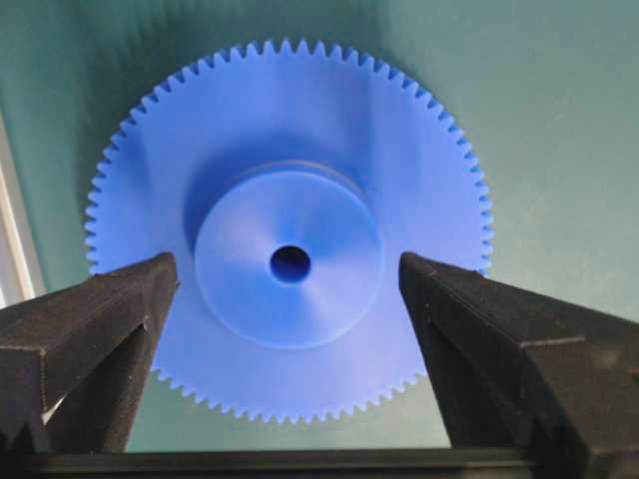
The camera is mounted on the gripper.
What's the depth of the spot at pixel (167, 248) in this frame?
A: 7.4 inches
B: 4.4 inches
A: 7.4 inches
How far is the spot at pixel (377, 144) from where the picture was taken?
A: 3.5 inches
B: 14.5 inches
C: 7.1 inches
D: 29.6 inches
C: 7.1 inches
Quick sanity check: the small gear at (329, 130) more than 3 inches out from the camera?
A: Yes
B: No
A: Yes
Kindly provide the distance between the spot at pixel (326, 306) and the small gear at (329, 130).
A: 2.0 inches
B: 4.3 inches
A: 2.0 inches
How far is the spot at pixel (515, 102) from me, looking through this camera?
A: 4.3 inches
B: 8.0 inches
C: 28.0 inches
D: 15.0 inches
B: 8.0 inches
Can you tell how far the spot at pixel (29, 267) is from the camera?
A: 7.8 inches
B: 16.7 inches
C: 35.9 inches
A: 7.8 inches
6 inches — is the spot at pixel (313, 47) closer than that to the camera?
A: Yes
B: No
B: No
